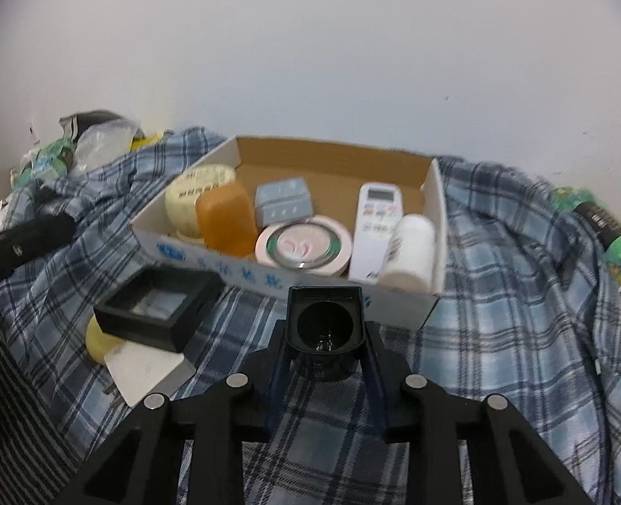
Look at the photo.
Looking through the camera, the spot at (384, 274) is about 0.151 m away.
The scene depth at the small black square cup seen at (325, 323) is 0.112 m.
The camera sees the spot at (187, 90) at a depth of 0.372 m.
The picture puts the pink round compact seen at (304, 243) at a depth of 0.205 m.
The camera sees the white bottle seen at (409, 249) at a depth of 0.155 m.
